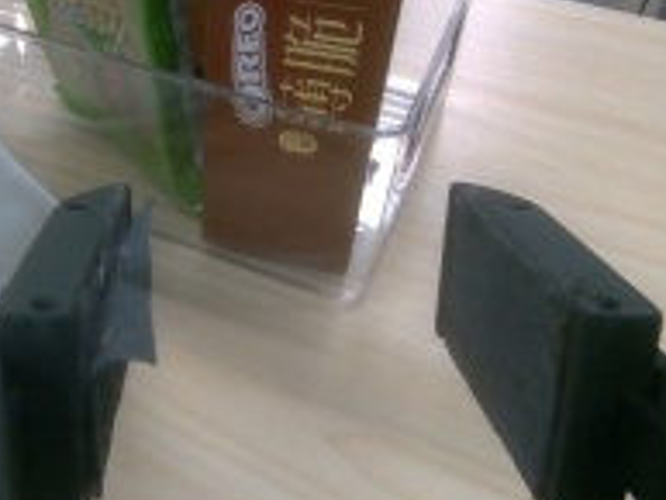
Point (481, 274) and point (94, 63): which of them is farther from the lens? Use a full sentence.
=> Ranking point (481, 274) and point (94, 63) by depth, the farther comes out as point (94, 63).
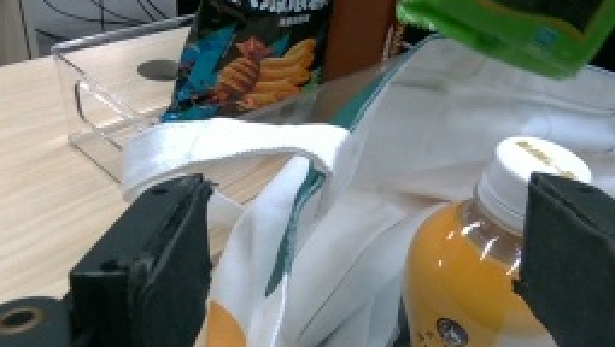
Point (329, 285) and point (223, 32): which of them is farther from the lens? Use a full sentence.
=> Ranking point (329, 285) and point (223, 32) by depth, the farther comes out as point (223, 32).
